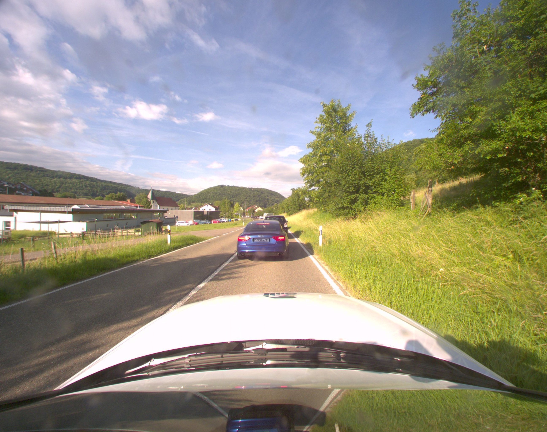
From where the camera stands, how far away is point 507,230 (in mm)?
5433

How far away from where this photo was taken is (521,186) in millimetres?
6675

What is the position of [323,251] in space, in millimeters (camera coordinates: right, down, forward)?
(1802, 1406, 8000)

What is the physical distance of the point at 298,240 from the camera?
511 inches

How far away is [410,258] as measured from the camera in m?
5.42

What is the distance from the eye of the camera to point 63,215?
4201 cm

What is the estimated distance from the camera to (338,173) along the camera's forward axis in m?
18.1

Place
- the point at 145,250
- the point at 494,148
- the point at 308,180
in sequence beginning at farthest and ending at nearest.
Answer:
the point at 308,180 > the point at 145,250 > the point at 494,148

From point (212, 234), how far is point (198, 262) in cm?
1199

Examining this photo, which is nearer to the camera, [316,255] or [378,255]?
[378,255]

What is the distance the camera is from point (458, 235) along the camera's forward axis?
5.63m

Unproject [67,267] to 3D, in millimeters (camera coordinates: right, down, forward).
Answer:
(-5494, 1361, 5354)

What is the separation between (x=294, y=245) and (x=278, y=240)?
416 cm

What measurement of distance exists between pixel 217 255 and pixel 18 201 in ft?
230

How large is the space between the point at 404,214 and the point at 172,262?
35.2ft

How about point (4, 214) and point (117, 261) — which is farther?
point (4, 214)

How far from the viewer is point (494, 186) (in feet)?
22.3

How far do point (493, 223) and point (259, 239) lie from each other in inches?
270

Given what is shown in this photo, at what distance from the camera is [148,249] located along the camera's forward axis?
852 centimetres

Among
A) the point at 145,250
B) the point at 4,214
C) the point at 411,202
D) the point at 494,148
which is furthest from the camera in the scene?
the point at 4,214

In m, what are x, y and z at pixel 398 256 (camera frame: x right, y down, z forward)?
(3.36, 1.15, 5.70)

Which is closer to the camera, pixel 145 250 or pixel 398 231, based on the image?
pixel 398 231

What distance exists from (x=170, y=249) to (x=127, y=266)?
9.74 ft
